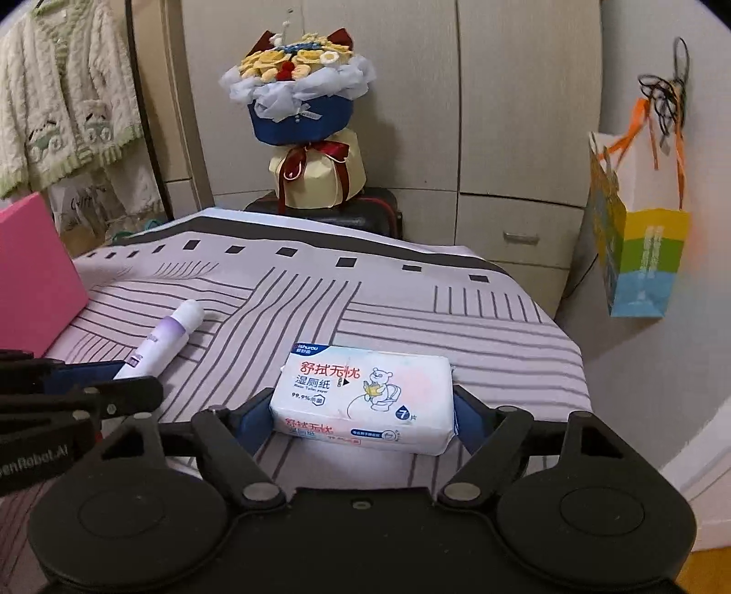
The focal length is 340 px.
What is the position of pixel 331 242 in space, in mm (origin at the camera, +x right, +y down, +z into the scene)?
(-28, -70, 313)

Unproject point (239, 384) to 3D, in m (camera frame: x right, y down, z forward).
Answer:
(-0.064, 0.036, 0.169)

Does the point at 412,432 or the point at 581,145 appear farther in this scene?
the point at 581,145

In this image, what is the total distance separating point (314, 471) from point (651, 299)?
1.683ft

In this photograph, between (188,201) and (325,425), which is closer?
(325,425)

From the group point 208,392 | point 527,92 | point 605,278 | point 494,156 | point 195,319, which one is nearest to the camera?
point 208,392

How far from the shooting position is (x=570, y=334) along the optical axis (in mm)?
849

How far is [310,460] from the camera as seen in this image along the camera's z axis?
133 mm

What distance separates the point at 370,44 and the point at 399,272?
2.177 ft

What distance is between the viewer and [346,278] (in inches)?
10.18

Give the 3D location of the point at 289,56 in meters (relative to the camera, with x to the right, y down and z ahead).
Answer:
(-0.126, -0.455, 0.456)

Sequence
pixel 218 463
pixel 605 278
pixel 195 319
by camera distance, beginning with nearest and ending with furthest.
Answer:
1. pixel 218 463
2. pixel 195 319
3. pixel 605 278

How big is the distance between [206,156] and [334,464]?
3.242 ft

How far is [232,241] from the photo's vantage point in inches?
12.27

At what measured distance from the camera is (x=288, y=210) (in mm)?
674

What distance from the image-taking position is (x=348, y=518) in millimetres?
51

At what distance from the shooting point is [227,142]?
0.802 meters

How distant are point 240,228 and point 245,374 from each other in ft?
0.699

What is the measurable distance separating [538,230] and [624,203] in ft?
1.712

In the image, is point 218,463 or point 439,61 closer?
point 218,463

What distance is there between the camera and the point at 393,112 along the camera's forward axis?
27.16 inches

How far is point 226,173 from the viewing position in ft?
2.845

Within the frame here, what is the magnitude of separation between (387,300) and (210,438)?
170 millimetres
